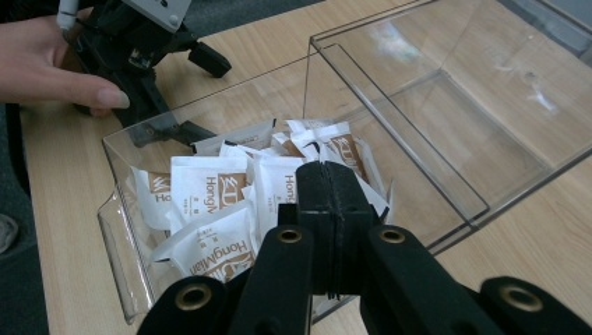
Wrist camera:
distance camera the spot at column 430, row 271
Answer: about 6.0 centimetres
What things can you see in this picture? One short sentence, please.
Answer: I can see a clear plastic box, white and brown packets, black gripper parts, a hand and a wooden-looking table.
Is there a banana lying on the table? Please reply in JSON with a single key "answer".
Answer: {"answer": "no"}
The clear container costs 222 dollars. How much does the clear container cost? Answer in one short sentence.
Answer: The clear container costs 222 dollars.
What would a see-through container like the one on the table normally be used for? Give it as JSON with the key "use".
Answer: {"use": "storing and holding small items"}
